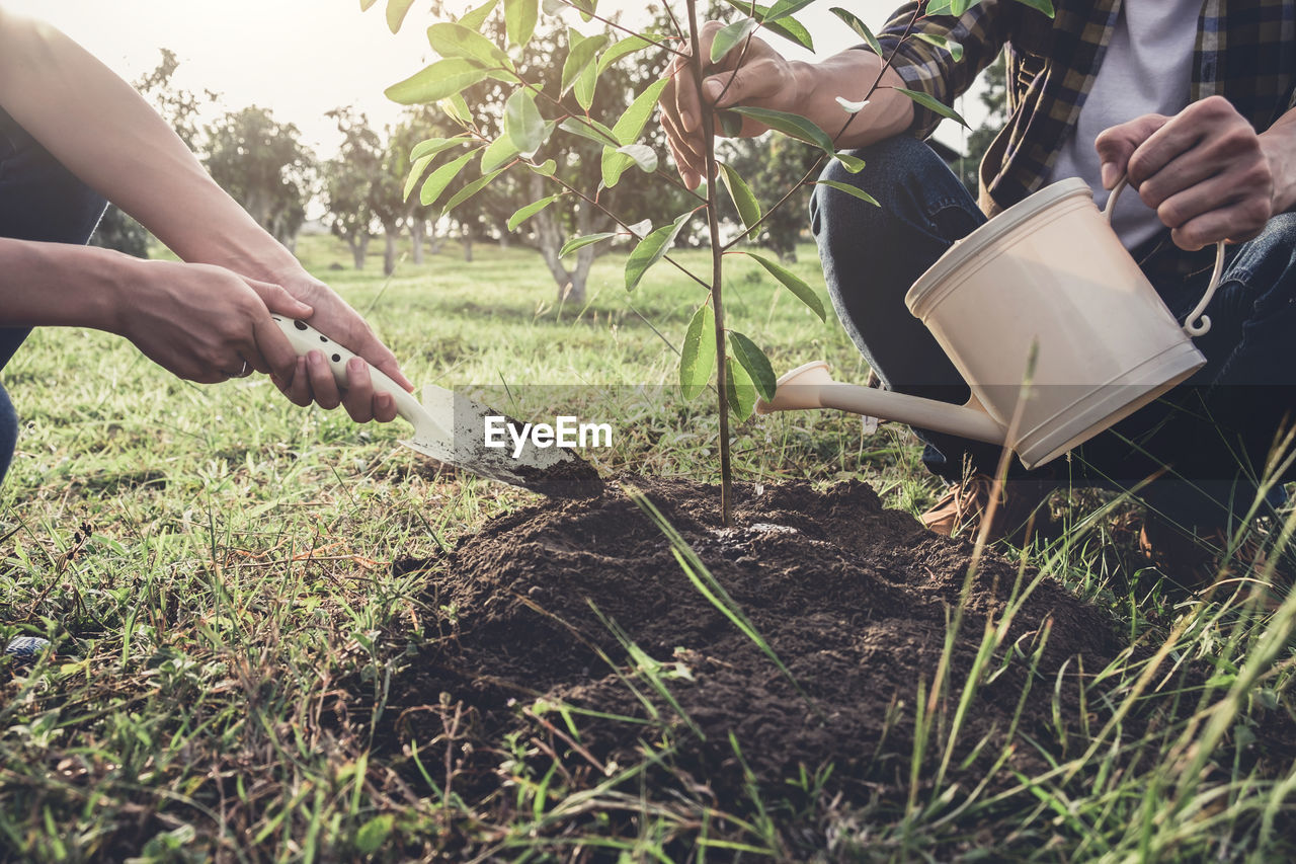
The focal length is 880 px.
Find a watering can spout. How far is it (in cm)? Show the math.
Pixel: (878, 405)
Edge pixels: (779, 387), (1004, 430)
Span in pixels = √((1004 − 779)² + (430 − 387)²) = 229 px
Real span ≈ 17.0 cm
Distance = focal length × real span / span in pixels = 880 × 17.0 / 229 = 65.3 cm
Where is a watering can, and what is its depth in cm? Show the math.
Pixel: (1032, 331)
Edge pixels: (755, 409), (1222, 268)
Span in pixels = √((1222 − 755)² + (409 − 268)²) = 488 px
Real span ≈ 32.5 cm
Distance = focal length × real span / span in pixels = 880 × 32.5 / 488 = 58.6 cm
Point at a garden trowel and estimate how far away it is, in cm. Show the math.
Pixel: (461, 427)
Edge pixels: (271, 315), (590, 497)
Span in pixels = √((590 − 271)² + (497 − 315)²) = 367 px
Real span ≈ 30.7 cm
Distance = focal length × real span / span in pixels = 880 × 30.7 / 367 = 73.6 cm
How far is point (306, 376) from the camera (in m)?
0.652
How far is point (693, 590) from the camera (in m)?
0.562
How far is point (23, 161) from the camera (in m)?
0.687
